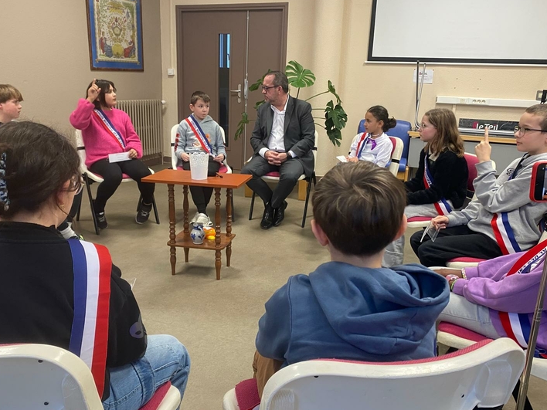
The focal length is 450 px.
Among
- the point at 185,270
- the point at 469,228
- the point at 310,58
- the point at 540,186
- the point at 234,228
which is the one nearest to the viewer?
the point at 540,186

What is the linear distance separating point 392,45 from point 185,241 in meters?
3.51

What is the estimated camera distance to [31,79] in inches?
167

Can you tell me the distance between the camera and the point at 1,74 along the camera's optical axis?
395 centimetres

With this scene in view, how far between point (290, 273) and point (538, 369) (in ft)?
5.77

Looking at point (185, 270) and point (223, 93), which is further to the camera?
point (223, 93)

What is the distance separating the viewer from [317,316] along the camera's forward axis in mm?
866

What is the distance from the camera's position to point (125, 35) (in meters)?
5.32

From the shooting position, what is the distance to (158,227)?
3695 millimetres

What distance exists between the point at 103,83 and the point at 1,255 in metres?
3.01

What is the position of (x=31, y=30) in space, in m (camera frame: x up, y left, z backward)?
(1.62, 2.25, -4.17)

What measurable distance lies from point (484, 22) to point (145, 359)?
16.1 feet

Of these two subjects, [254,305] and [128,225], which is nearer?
[254,305]

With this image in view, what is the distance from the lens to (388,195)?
0.90 m

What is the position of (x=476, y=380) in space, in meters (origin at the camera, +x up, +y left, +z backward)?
(-0.29, -0.34, -0.74)

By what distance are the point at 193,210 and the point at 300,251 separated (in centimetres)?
133

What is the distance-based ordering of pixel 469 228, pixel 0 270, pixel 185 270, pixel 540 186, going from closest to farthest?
pixel 0 270 → pixel 540 186 → pixel 469 228 → pixel 185 270

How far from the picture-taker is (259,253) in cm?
321

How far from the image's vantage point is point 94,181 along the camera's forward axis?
3.54 metres

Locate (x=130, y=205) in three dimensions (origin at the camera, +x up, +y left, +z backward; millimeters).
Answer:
(-8, 1363, -4279)

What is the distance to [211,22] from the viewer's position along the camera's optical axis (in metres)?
5.70

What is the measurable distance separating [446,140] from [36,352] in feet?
7.64

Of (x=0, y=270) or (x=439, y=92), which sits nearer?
(x=0, y=270)
